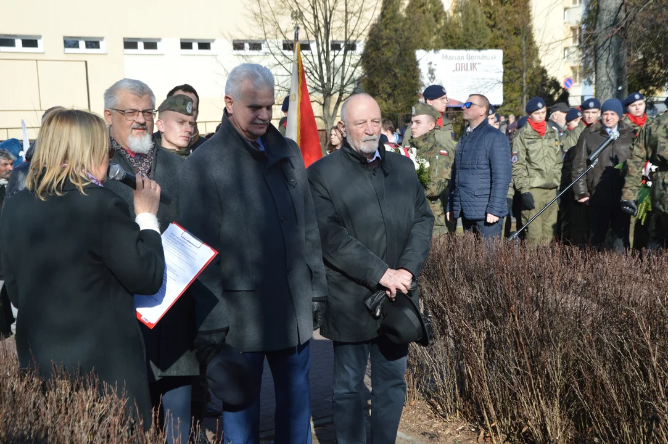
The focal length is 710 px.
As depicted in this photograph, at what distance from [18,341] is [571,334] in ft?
8.81

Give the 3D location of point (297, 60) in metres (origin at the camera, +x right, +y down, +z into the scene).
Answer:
(-0.38, -1.68, 7.36)

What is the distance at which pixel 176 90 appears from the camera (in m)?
5.71

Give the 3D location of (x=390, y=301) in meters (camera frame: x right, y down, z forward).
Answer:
(0.32, 0.45, 3.99)

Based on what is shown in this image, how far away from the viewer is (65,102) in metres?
26.8

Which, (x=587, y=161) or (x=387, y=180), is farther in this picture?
(x=587, y=161)

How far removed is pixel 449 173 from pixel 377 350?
185 inches

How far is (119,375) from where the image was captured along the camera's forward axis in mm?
2836

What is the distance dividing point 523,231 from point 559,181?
0.86 metres

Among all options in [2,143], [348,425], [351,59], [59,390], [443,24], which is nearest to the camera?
[59,390]

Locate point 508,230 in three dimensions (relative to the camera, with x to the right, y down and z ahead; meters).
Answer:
(2.72, 0.13, 11.02)

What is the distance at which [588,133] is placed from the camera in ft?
30.8

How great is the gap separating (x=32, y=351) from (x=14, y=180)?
233 cm

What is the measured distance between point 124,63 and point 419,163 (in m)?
23.5

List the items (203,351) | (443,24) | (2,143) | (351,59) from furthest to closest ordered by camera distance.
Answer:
(443,24) → (351,59) → (2,143) → (203,351)

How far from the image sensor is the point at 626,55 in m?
15.3

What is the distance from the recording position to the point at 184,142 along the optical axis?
178 inches

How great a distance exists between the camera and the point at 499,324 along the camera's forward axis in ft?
13.5

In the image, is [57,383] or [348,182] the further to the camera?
[348,182]

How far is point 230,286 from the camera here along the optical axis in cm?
342

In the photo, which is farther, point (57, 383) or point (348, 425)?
point (348, 425)

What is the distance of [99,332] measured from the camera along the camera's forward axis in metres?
2.78

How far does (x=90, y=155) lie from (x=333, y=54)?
28.4 meters
